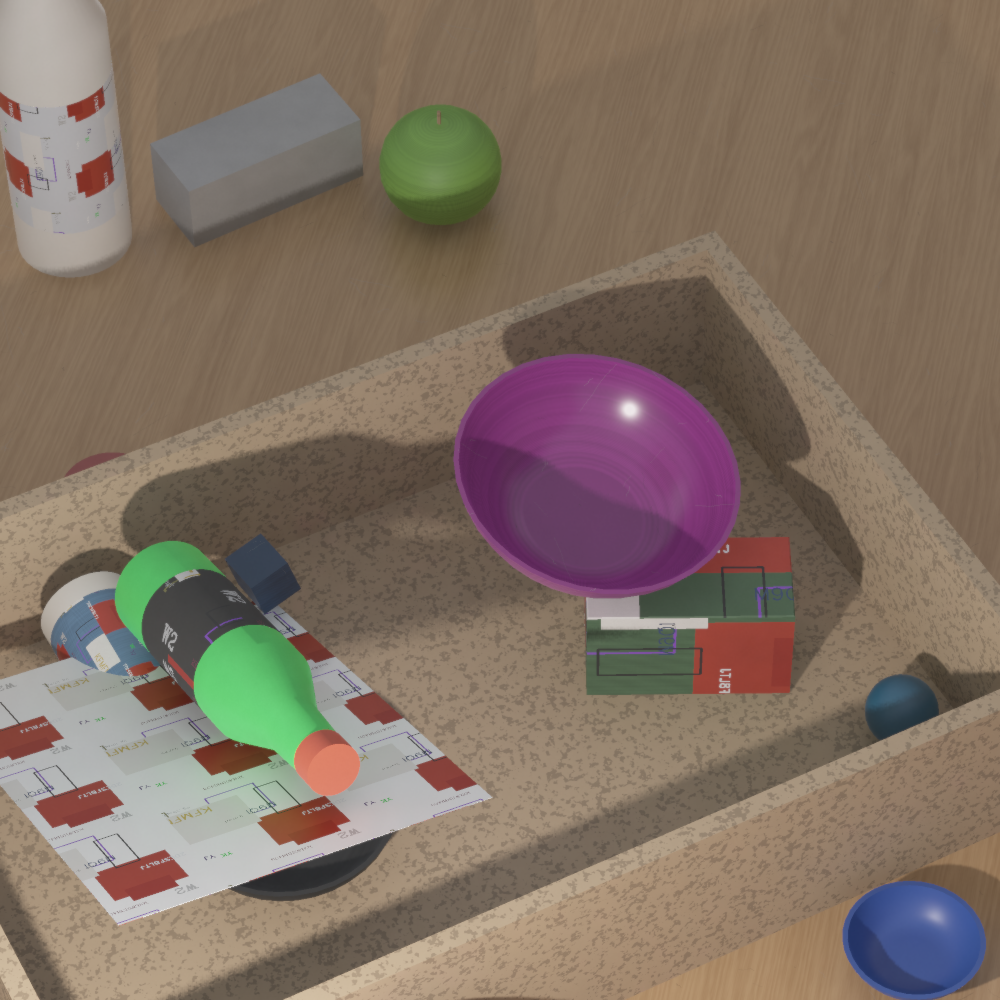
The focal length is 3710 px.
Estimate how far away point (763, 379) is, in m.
2.268
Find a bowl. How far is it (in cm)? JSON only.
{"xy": [914, 940], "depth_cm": 207.4}
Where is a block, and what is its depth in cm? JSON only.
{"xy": [262, 573], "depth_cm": 214.6}
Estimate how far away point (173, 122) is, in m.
2.533
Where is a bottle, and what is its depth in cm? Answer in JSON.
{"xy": [231, 661], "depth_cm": 198.2}
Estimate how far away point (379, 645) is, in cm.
222.2
